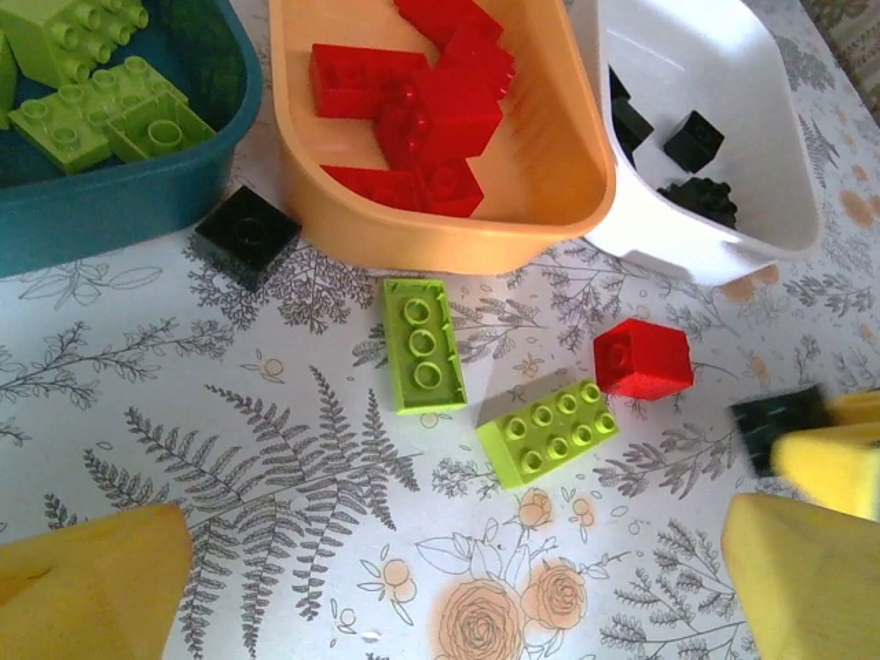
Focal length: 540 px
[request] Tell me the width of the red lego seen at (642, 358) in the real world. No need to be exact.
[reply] approx. 5 cm
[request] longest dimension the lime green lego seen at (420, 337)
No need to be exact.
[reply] approx. 6 cm
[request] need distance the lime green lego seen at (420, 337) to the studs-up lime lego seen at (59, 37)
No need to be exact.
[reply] approx. 19 cm
